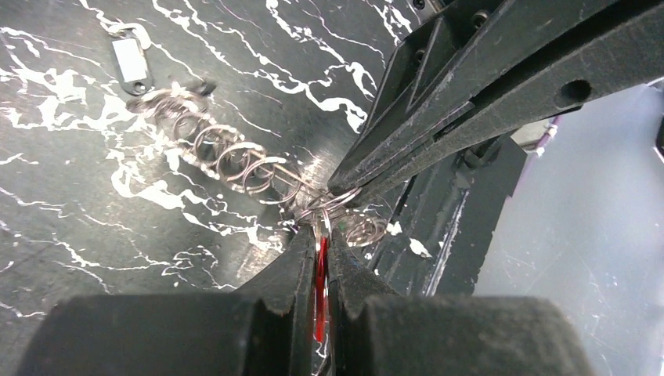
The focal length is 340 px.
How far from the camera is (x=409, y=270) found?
333 mm

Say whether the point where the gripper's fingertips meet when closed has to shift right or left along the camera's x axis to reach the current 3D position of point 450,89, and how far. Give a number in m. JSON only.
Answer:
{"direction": "right", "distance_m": 0.041}

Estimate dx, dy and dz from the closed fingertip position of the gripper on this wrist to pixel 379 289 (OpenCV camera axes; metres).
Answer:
(0.015, 0.005, -0.070)

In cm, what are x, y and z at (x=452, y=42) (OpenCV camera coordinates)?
(4.9, -5.8, 13.1)

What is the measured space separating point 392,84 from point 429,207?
0.750 feet

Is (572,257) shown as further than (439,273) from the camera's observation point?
Yes

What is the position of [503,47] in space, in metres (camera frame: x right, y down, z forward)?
(0.051, -0.041, 0.096)

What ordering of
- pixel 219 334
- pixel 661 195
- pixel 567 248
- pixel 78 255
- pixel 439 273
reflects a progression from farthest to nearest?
pixel 661 195 > pixel 567 248 > pixel 439 273 > pixel 78 255 > pixel 219 334

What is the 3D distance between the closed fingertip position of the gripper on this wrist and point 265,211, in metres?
0.14

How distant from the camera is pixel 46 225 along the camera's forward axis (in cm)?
22.0

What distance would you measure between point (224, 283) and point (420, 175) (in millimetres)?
215

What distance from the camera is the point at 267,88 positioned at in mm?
290

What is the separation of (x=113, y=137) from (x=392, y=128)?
0.21 meters

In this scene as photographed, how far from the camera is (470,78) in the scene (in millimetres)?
101

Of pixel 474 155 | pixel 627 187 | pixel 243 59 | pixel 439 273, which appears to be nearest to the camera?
pixel 243 59

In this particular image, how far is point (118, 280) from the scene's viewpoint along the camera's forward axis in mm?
233

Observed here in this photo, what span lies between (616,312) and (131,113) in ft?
2.05

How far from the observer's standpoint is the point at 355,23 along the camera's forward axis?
332mm

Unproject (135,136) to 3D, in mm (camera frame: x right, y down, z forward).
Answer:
(-139, -40, 246)

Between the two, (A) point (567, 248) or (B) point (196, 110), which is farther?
(A) point (567, 248)

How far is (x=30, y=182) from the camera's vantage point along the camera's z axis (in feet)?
0.72

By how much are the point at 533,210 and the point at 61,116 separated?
477 millimetres

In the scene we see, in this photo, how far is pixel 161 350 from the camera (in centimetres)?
3.0

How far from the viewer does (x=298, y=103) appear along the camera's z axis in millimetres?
300

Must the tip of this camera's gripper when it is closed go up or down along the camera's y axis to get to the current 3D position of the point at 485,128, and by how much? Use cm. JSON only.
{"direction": "up", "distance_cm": 3.8}

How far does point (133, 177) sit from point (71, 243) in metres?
0.06

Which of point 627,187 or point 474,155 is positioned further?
point 627,187
